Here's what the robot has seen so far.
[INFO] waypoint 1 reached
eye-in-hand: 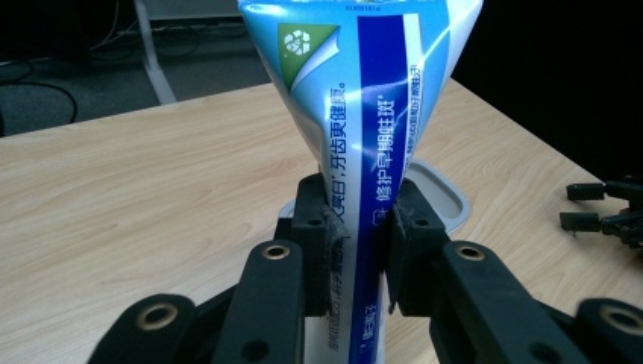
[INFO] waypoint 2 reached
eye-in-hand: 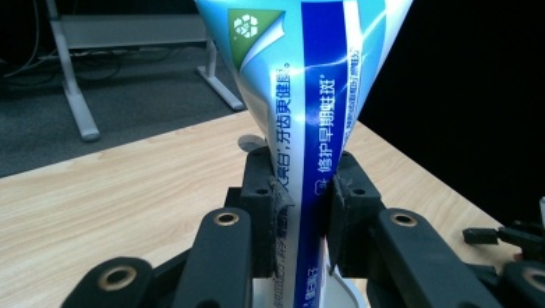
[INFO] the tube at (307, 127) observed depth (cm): 8
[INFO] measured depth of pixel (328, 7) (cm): 7
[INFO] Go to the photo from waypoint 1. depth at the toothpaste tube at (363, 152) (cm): 8
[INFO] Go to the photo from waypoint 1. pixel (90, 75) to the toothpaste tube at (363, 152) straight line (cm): 183
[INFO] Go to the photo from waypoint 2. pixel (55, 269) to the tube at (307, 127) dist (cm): 34
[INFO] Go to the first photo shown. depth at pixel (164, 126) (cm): 43
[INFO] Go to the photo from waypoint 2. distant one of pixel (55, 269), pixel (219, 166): pixel (219, 166)
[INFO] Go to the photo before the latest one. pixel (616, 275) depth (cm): 39
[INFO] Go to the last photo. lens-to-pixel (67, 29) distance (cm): 130
